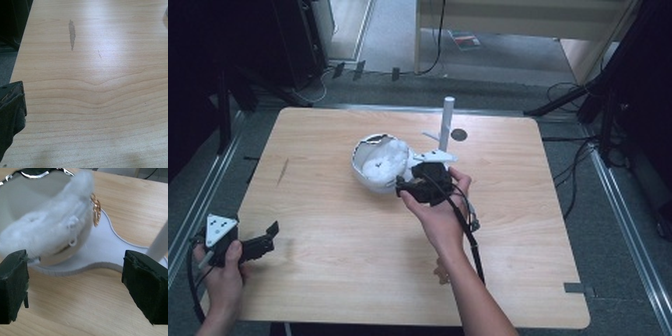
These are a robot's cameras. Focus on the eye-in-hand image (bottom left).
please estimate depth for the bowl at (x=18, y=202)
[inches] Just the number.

8.8

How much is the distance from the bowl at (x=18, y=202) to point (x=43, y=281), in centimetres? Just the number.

12.6

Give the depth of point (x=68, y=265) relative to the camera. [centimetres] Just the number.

23.0

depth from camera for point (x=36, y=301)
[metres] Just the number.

0.212

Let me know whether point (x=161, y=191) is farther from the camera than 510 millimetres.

no

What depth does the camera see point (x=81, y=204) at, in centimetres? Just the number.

14.5

